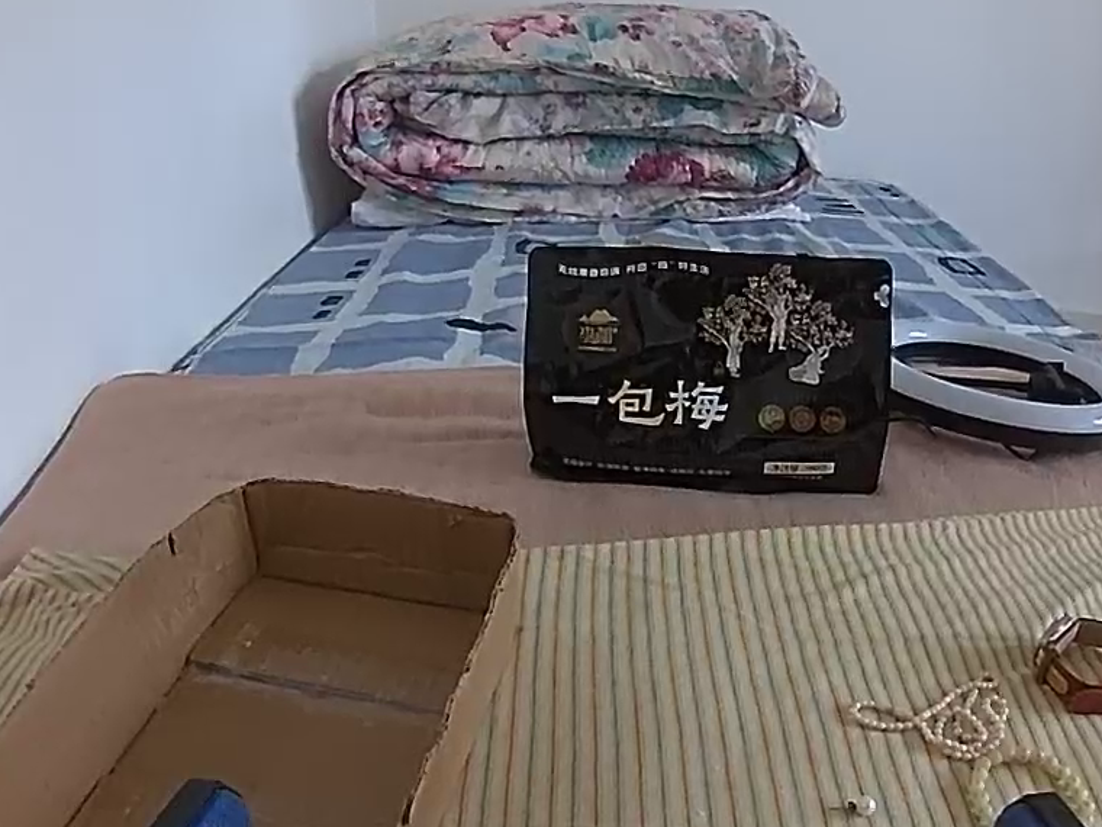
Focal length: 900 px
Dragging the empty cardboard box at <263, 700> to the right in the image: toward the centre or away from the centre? Toward the centre
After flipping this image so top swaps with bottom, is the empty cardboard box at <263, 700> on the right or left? Left
